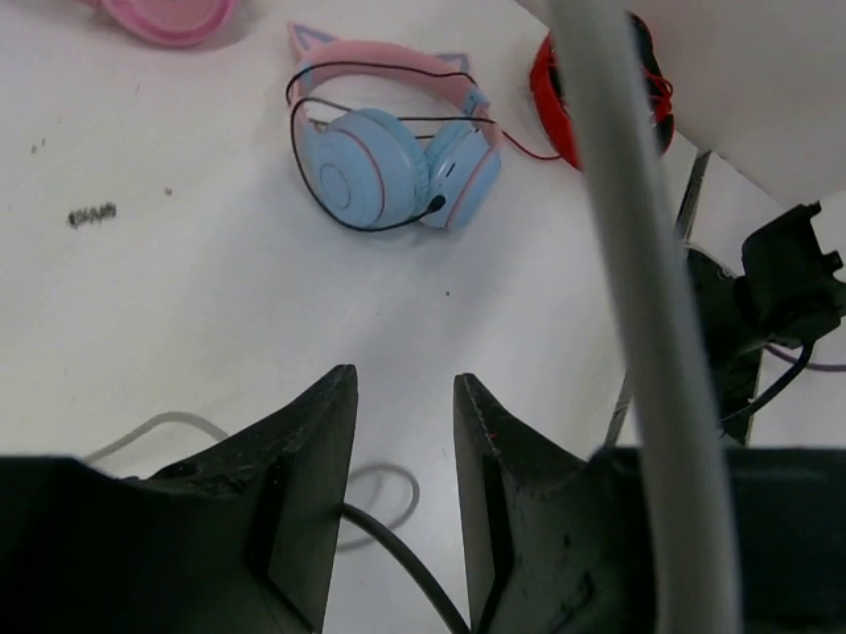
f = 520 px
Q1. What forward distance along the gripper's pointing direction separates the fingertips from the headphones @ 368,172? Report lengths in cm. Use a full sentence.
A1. The approach depth from the fingertips to the headphones @ 368,172 is about 21.1 centimetres.

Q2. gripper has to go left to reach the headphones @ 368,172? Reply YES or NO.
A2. YES.

